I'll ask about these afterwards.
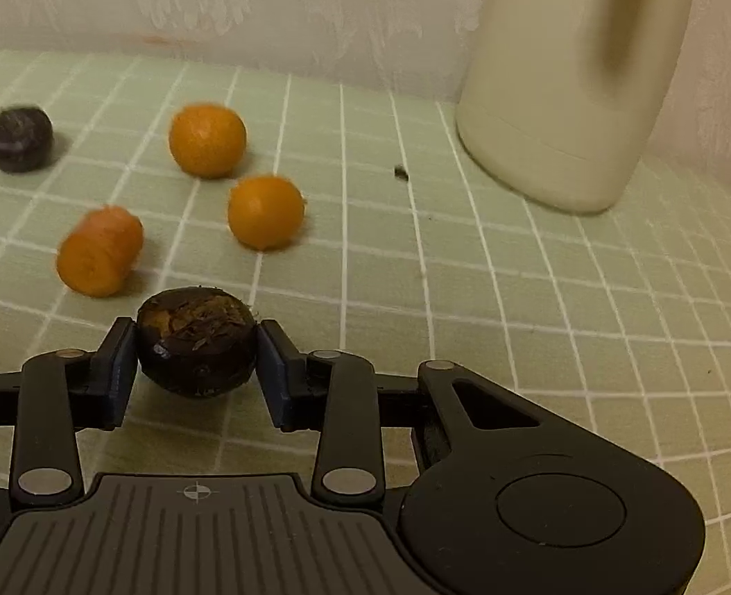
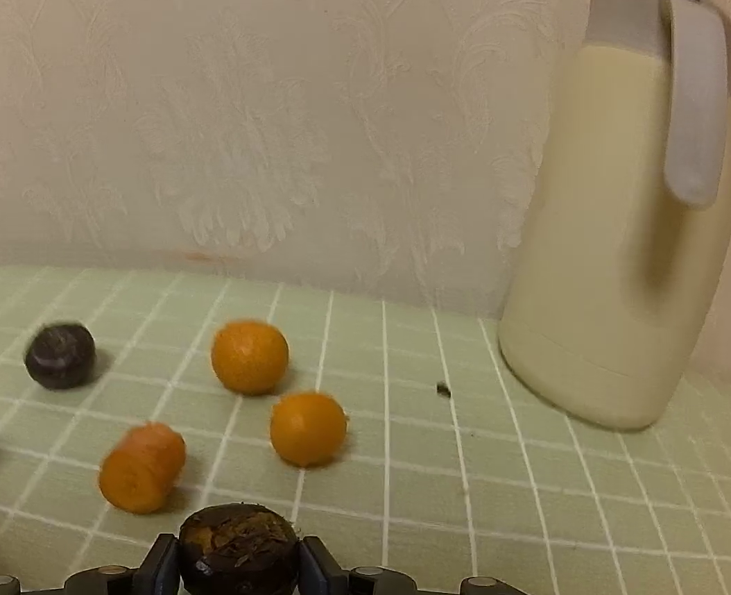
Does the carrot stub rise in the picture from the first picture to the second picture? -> no
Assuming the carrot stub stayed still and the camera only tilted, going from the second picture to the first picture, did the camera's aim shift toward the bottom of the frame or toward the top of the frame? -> toward the bottom of the frame
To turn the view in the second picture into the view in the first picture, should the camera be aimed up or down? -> down
